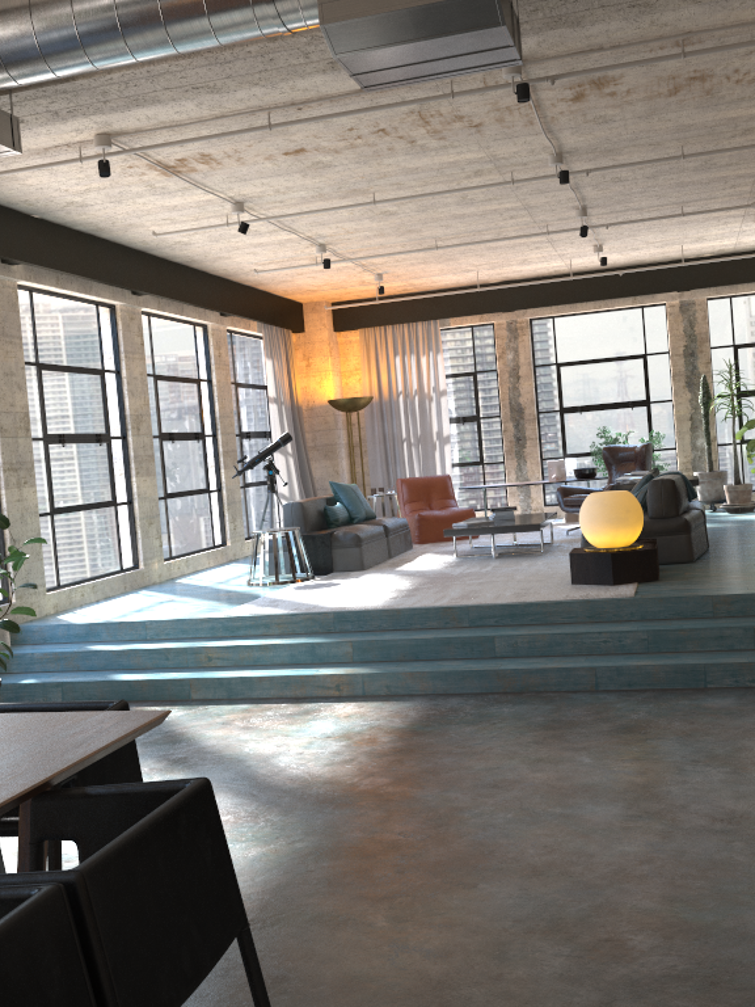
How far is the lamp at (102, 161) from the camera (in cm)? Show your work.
Endpoints: (101, 133), (107, 177)
True size ≈ 28.3 cm
Apparent size = sqrt((107 - 101)^2 + (177 - 133)^2) = 44 px
Focal length ≈ 1160 px
Distance from the camera = focal length * true size / apparent size = 1160 * 28.3 / 44 = 746.1 cm
